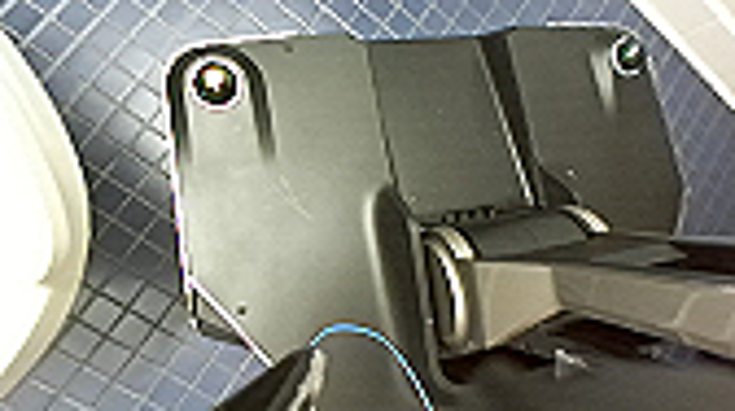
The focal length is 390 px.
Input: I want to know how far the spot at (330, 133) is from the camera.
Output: 43.0 centimeters
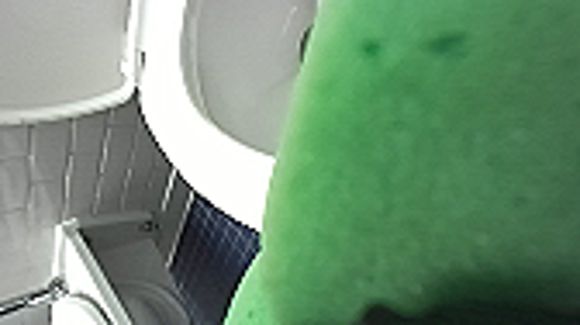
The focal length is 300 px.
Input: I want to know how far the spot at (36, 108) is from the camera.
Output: 39.9 centimeters
